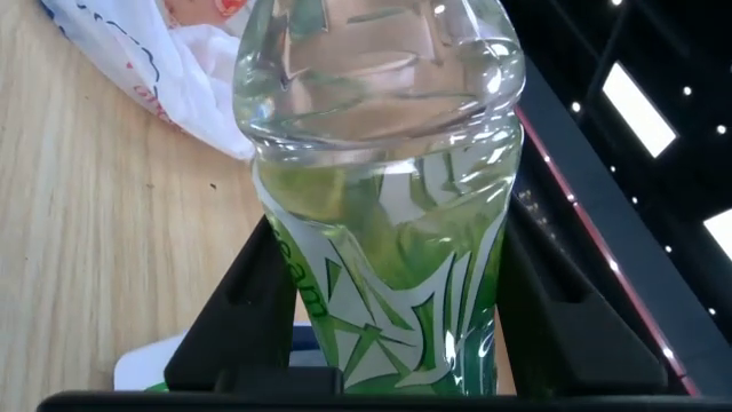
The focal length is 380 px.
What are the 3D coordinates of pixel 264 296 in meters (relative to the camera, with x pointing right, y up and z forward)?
(-0.022, -0.020, 0.083)

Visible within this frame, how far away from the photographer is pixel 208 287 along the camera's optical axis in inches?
8.56

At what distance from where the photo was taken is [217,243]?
0.24 meters

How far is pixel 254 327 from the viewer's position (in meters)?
0.07

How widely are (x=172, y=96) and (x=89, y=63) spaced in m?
0.06

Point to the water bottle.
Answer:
(383, 196)

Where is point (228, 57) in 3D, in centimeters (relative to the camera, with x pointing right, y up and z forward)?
(-10.9, 12.1, 30.1)

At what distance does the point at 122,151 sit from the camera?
20.6 cm

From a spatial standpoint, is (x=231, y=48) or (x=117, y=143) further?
(x=231, y=48)

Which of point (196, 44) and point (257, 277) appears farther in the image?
point (196, 44)

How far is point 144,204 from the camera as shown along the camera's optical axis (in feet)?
0.67

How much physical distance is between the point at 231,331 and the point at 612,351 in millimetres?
73

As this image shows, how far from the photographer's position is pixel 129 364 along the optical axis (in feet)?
0.44

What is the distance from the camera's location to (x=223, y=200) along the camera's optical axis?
27.0 cm

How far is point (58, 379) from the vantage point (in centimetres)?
13.3

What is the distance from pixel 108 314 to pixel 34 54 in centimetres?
13.5

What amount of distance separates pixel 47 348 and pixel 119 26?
0.531 ft

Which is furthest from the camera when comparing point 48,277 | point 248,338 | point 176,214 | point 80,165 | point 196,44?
point 196,44
